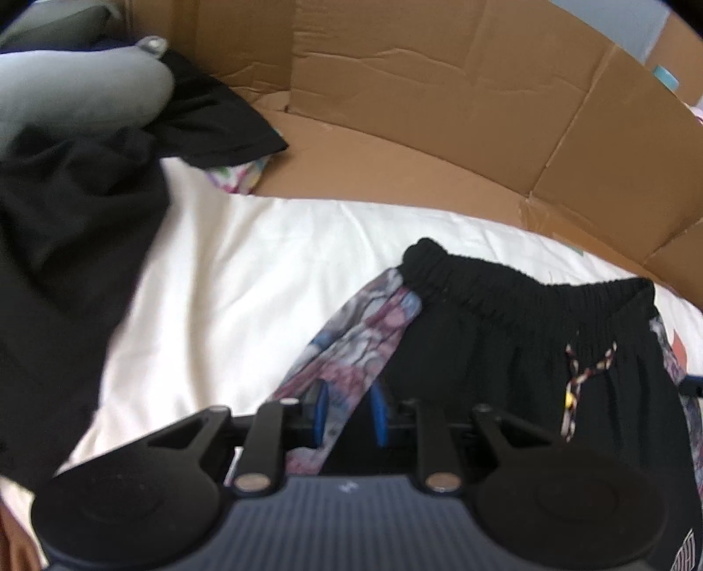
Input: Give the depth of point (85, 427) relative to the camera. Round it.
Output: Approx. 13cm
Input: Between point (362, 446) and point (451, 361), how far is it? Round it.
Output: Approx. 7cm
Input: Say the depth of point (362, 446). Round it.
Output: Approx. 16cm
